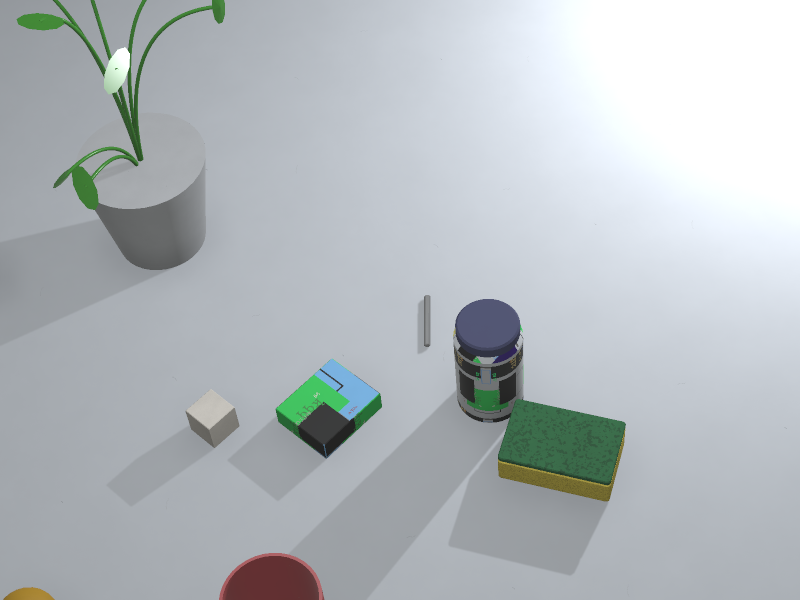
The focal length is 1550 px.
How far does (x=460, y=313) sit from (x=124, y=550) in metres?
0.403

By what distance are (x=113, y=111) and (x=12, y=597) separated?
687 mm

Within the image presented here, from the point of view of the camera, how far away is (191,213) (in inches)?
66.00

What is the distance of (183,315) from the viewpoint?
5.548ft

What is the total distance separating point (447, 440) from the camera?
156.8 centimetres

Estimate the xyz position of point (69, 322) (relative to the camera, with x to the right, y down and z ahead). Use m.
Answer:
(-0.363, 0.025, 1.696)

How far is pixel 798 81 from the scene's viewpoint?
1.848 meters

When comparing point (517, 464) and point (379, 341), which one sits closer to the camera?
point (517, 464)

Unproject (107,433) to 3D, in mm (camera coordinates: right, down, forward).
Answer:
(-303, 138, 1601)

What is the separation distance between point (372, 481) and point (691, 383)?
1.130 feet

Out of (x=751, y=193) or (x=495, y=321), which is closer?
(x=495, y=321)

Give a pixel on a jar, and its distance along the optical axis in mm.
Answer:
(488,360), 1489 mm

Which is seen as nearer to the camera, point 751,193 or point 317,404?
point 317,404

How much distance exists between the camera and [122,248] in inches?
67.54

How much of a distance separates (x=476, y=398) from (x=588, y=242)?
273mm

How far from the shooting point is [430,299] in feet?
5.503

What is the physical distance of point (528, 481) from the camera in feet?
4.999

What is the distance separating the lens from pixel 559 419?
1.529 m
